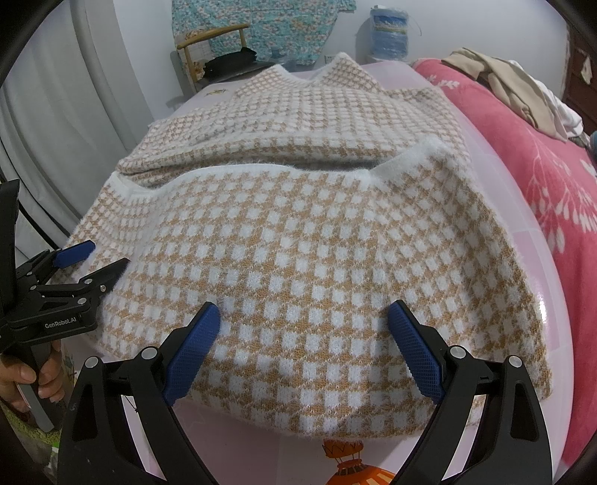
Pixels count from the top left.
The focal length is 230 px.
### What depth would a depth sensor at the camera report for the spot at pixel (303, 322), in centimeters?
Relative to the camera, the spot at pixel (303, 322) sits at a depth of 10.5cm.

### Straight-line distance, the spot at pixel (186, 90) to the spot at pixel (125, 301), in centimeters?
In the real scene, the spot at pixel (186, 90) and the spot at pixel (125, 301) are separated by 177.9cm, point to point.

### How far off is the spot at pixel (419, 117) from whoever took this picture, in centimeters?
Looking through the camera, the spot at pixel (419, 117) is about 18.4cm away.

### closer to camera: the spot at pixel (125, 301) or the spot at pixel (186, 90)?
In this photo, of the spot at pixel (125, 301) and the spot at pixel (186, 90), the one closer to the camera is the spot at pixel (125, 301).

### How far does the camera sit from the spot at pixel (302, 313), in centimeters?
The spot at pixel (302, 313) is at a depth of 10.7cm.

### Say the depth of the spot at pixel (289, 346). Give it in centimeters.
From the lens, the spot at pixel (289, 346) is about 10.0cm away.

